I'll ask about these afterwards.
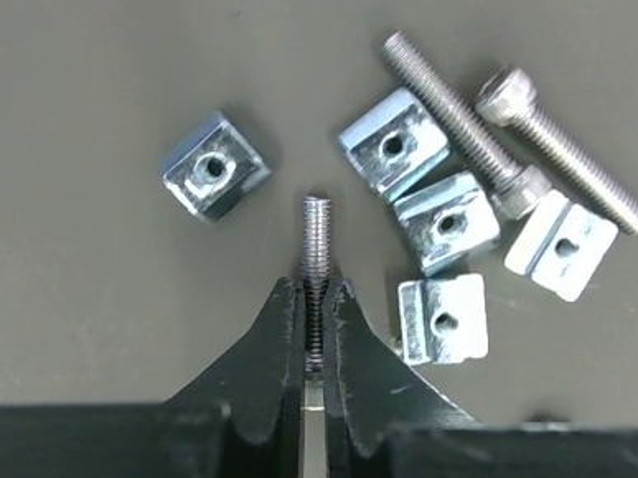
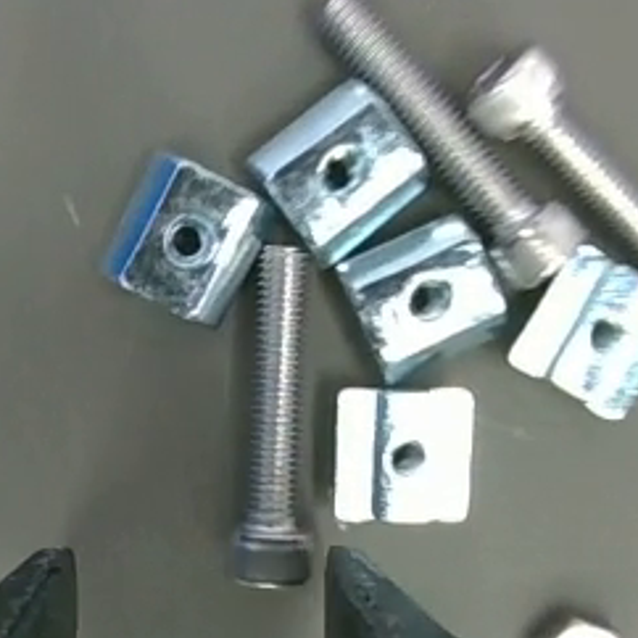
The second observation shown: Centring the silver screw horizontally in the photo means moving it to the left.
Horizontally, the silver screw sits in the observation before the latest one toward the right.
